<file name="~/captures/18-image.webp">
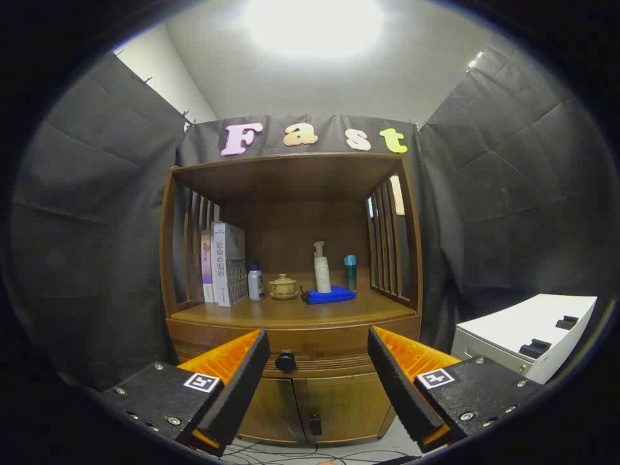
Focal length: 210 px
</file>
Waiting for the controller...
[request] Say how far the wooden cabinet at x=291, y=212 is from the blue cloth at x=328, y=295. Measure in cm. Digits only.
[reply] 35.4
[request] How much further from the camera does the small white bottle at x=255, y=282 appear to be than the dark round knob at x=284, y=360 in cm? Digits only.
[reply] 25.3
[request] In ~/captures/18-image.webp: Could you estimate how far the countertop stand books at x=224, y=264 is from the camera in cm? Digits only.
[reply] 49.6
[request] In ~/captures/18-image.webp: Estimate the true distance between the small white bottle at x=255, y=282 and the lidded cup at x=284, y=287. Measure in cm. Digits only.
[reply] 8.4
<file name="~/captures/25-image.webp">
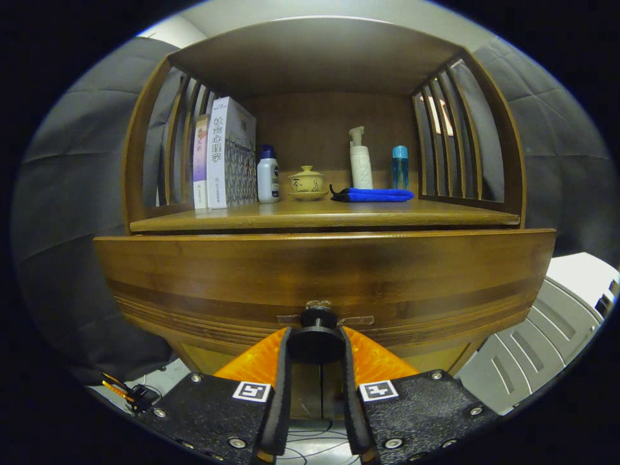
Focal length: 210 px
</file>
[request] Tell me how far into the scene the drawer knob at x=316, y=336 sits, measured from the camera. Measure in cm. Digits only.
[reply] 11.3
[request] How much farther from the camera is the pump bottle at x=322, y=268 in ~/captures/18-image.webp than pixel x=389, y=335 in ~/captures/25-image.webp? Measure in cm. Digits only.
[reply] 47.1
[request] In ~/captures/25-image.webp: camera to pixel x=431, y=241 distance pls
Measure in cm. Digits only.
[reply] 13.6
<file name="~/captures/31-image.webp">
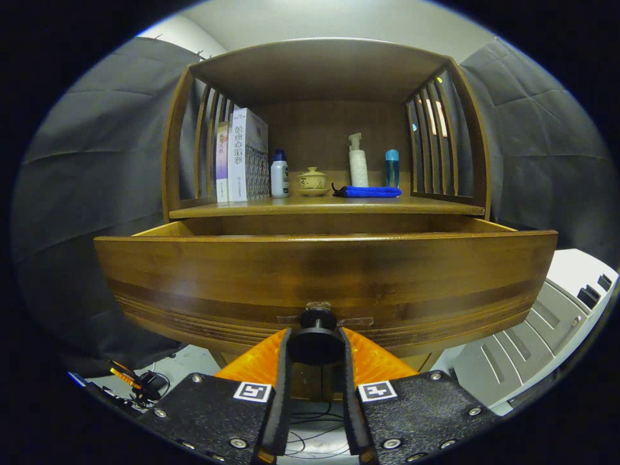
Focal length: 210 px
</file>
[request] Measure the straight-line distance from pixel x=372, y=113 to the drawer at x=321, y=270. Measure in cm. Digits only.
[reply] 61.5
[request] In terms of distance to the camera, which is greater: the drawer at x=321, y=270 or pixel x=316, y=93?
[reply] pixel x=316, y=93
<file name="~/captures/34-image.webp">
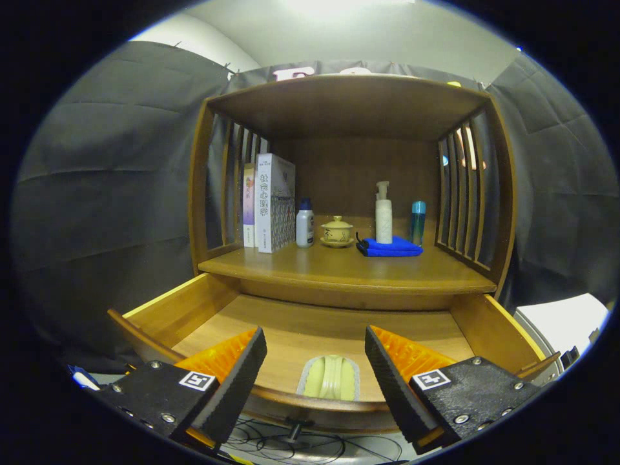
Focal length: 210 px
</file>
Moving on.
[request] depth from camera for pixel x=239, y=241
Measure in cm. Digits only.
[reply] 49.9
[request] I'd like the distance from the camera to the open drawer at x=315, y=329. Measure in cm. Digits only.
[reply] 32.1
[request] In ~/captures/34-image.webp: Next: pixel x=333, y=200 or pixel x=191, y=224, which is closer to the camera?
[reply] pixel x=191, y=224
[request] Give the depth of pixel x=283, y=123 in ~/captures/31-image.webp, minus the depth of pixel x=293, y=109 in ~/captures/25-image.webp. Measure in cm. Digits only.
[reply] 8.8
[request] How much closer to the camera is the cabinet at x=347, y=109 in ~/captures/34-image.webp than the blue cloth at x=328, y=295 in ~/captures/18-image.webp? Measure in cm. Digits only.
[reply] 14.7
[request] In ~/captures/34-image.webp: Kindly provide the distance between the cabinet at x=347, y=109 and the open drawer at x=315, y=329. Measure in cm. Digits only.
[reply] 50.6
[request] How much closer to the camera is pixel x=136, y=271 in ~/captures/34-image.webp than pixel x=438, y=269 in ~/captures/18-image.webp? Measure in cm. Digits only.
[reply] 39.2
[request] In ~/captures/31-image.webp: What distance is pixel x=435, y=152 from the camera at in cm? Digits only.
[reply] 39.9
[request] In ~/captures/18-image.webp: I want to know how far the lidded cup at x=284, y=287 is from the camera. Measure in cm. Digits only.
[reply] 57.2
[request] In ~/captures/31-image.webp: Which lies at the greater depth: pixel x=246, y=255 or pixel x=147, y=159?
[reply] pixel x=147, y=159
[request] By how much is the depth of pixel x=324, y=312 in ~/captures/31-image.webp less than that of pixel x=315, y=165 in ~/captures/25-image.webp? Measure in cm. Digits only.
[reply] 36.1
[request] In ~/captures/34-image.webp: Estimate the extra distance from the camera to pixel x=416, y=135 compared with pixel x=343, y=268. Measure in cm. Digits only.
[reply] 12.6
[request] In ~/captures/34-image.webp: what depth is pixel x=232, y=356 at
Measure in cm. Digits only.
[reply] 9.6
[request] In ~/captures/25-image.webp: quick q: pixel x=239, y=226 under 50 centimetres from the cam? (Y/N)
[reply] Y.
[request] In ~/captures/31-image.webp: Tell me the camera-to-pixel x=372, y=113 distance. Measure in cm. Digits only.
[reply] 52.9
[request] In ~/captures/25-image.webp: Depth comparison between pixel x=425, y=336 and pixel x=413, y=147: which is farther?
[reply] pixel x=413, y=147
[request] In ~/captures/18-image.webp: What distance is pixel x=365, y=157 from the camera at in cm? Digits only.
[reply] 42.2
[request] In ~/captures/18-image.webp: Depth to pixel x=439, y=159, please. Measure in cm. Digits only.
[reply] 112.8
